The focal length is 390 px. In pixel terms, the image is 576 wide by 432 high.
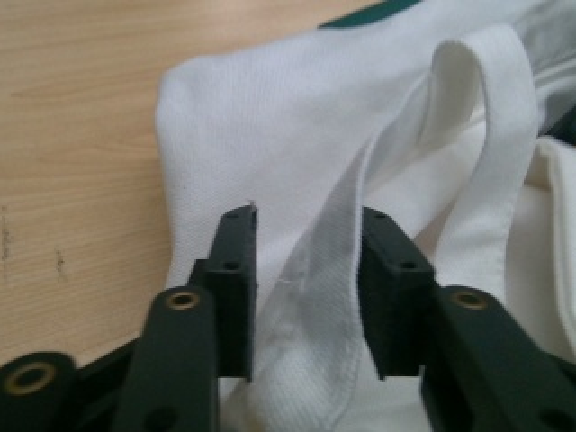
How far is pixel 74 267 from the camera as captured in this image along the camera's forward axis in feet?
0.519

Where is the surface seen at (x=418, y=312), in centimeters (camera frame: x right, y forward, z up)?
(2.5, 7.6, -1.8)

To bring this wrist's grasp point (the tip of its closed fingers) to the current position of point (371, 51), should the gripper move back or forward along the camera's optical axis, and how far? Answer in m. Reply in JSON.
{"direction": "forward", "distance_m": 0.056}

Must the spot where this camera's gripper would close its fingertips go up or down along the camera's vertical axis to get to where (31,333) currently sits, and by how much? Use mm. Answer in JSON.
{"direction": "down", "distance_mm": 37}

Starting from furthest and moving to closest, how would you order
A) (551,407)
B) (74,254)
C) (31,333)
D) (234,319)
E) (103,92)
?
(103,92) → (74,254) → (31,333) → (234,319) → (551,407)

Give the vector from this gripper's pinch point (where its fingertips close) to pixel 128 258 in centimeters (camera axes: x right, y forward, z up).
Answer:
(-7.1, 5.1, -1.1)

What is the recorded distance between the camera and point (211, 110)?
0.479ft

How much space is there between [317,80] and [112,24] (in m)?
0.188

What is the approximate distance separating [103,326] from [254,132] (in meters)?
0.095

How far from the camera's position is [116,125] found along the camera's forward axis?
209 millimetres

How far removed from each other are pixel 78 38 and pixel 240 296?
25.4 centimetres

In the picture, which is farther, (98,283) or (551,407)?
(98,283)

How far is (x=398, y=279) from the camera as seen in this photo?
7.4 centimetres

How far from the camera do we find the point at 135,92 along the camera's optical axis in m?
0.227

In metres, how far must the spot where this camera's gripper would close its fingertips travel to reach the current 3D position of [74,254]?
0.105

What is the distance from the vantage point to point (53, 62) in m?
0.232

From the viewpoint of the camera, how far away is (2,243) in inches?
6.24

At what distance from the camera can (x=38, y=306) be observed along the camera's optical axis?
146 mm

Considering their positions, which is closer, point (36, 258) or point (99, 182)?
point (36, 258)

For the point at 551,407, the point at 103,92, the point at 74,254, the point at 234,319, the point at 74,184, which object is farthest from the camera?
the point at 103,92

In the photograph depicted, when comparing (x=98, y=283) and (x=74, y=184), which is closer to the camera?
(x=98, y=283)

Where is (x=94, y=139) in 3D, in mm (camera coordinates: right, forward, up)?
(-103, 201, 41)

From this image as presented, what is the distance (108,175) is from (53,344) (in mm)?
84

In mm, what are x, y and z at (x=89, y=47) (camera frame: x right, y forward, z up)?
(-129, 245, 110)

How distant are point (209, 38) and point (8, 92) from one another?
0.434 feet

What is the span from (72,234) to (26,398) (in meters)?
0.132

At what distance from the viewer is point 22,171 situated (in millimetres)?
181
